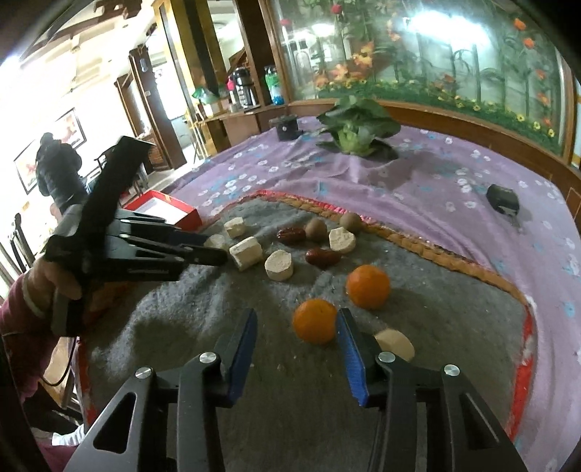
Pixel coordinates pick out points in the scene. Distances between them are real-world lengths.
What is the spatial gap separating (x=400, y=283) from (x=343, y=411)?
11.4 cm

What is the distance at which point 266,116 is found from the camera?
134.3 centimetres

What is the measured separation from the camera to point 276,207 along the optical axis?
11.14 inches

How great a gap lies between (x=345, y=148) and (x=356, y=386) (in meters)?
0.40

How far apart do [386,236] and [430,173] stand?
205mm

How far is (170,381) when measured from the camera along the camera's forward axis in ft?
0.21

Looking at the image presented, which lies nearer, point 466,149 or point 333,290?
point 333,290

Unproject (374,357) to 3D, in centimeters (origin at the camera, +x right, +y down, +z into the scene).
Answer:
(3.1, 3.8, 7.6)

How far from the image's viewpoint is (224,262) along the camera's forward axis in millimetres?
231

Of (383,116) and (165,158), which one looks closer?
(383,116)

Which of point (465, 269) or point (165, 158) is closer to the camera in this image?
point (465, 269)

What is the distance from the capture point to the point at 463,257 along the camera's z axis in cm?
17.2

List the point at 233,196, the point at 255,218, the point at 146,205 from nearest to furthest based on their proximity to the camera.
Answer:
1. the point at 255,218
2. the point at 233,196
3. the point at 146,205

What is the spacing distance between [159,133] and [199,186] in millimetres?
3553

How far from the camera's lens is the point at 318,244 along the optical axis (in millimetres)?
227

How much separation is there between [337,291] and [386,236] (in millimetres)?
78

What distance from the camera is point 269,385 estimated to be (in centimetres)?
14.1

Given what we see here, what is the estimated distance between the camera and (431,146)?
0.38m

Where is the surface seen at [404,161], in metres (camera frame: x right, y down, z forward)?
(0.191, -0.166, 0.324)

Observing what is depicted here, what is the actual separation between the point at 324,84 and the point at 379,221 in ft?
4.46

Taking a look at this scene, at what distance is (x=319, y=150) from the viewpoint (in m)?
0.43

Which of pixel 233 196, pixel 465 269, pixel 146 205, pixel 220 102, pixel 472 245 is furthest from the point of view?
pixel 220 102

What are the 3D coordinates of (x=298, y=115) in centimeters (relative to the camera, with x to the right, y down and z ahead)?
(4.0, -97.6, 130.4)
